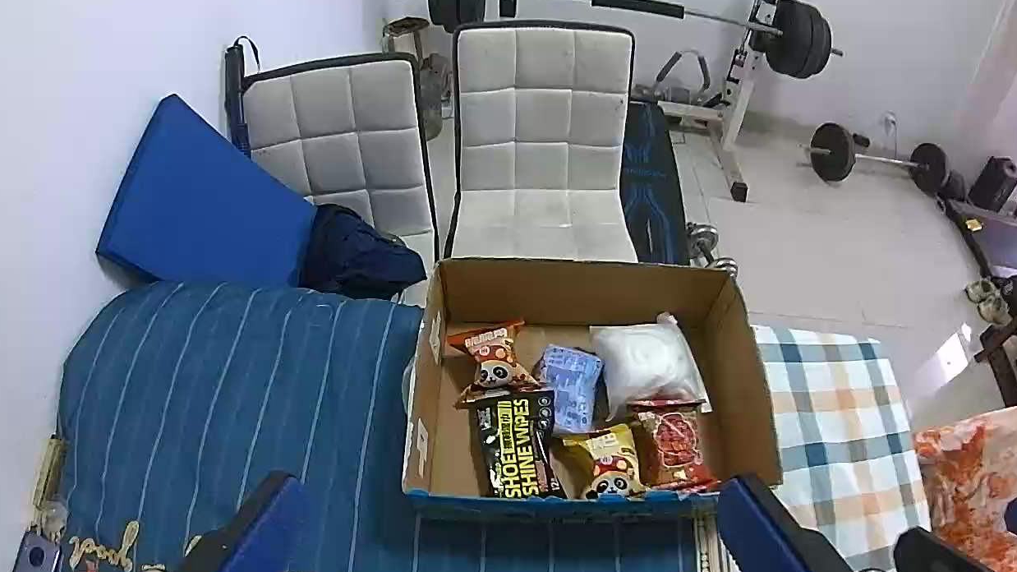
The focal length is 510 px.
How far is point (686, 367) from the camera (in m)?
0.511
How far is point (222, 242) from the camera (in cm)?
74.1
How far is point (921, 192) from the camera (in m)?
1.987
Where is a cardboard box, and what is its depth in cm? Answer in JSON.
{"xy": [559, 300], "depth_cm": 56.2}
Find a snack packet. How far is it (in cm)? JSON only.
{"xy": [499, 375], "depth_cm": 51.2}
